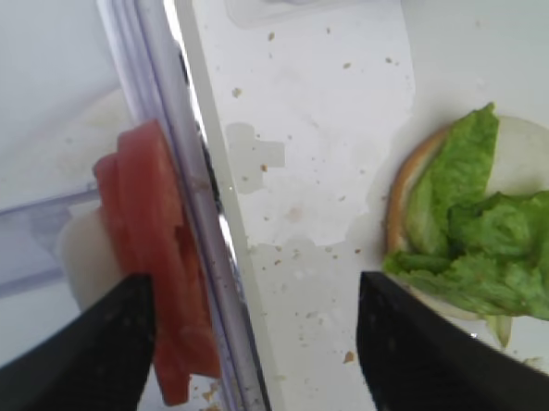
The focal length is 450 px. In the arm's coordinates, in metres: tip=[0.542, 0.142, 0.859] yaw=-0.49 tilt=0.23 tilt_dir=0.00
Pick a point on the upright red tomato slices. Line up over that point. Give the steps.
Upright red tomato slices: pixel (155, 269)
Where the gripper would land: (217, 220)
Error right in the image ≈ -0.026 m
Error up in the image ≈ 0.008 m, after correcting for the viewing angle (in raw pixels, the point is below the landing spot)
Image right, in the arm's axes = (cos(yaw), sin(yaw)) = (cos(-0.49), sin(-0.49)) = (0.882, -0.471)
Image up, in the arm's axes = (-sin(yaw), cos(yaw)) = (0.471, 0.882)
Move = error right × image right + error up × image up = -0.026 × (0.882, -0.471) + 0.008 × (0.471, 0.882) = (-0.019, 0.019) m
New position = tip + move = (0.542, 0.142) + (-0.019, 0.019) = (0.523, 0.161) m
Length of the move = √((-0.019)² + 0.019²) = 0.027 m
Lined up before the move (within 0.02 m)? 0.027 ≥ 0.02, so no
